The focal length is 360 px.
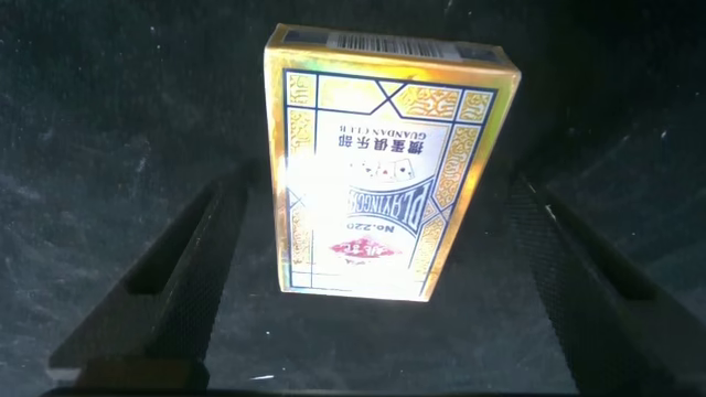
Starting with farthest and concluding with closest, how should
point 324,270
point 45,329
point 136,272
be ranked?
1. point 45,329
2. point 324,270
3. point 136,272

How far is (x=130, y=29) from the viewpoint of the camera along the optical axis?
95 mm

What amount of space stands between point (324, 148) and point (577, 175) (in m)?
0.087

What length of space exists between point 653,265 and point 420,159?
123 millimetres

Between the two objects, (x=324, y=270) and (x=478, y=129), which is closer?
(x=478, y=129)

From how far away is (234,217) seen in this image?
0.389ft

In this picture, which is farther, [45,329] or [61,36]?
[45,329]

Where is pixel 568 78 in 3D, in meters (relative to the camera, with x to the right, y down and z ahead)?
(0.061, -0.035, 0.099)

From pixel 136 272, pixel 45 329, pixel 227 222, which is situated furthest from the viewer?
pixel 45 329

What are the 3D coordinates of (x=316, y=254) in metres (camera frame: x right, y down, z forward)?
(-0.013, 0.019, 0.132)

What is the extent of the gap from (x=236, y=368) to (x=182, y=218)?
177 millimetres

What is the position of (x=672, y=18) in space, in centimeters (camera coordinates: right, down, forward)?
(8.0, -4.6, 8.8)

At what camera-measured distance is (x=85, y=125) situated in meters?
0.115

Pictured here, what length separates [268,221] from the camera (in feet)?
0.465

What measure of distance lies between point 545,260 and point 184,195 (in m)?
0.123

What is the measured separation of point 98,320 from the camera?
0.073 meters

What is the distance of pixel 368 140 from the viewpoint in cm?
9.9

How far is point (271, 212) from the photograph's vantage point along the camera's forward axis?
138 mm

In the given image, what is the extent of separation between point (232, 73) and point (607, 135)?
4.53 inches

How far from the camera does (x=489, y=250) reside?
5.82 inches

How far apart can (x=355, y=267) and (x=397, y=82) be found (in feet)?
0.239

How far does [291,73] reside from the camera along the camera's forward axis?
3.46 inches
